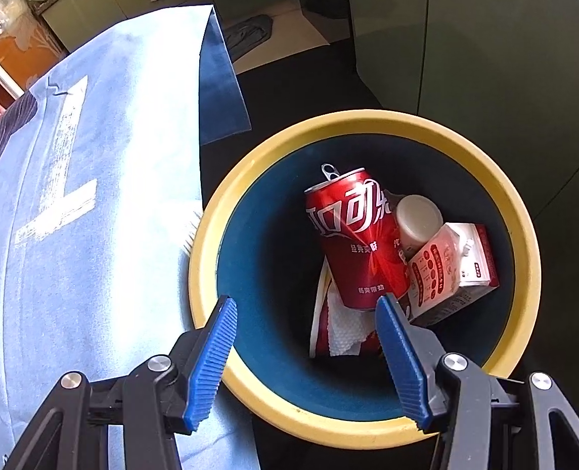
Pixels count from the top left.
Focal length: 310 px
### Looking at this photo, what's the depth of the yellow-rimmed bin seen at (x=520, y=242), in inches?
Maybe 6.4 in.

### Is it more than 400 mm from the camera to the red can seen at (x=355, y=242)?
no

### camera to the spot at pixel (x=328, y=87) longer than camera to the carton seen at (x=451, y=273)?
yes

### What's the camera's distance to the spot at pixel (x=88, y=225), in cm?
Depth: 18.3 cm.

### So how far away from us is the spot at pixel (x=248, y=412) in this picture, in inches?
Estimated at 7.6 in.

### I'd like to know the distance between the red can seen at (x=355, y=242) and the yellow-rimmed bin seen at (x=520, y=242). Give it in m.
My estimate is 0.121 m.

